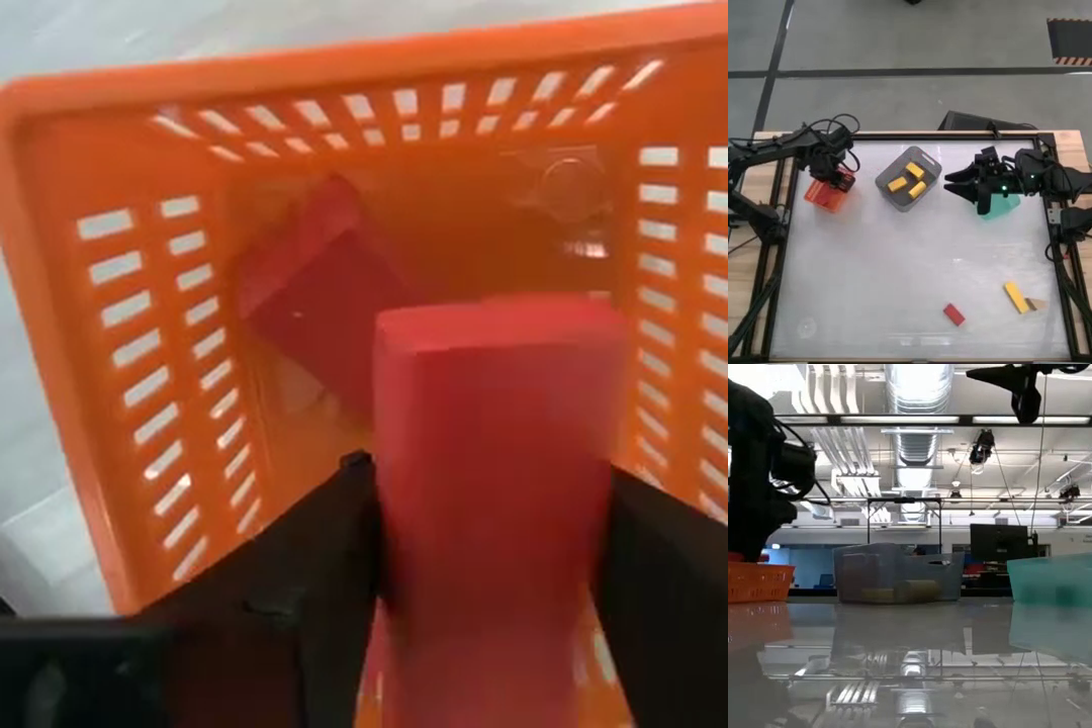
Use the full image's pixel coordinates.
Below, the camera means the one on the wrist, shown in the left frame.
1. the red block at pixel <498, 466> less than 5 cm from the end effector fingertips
Yes
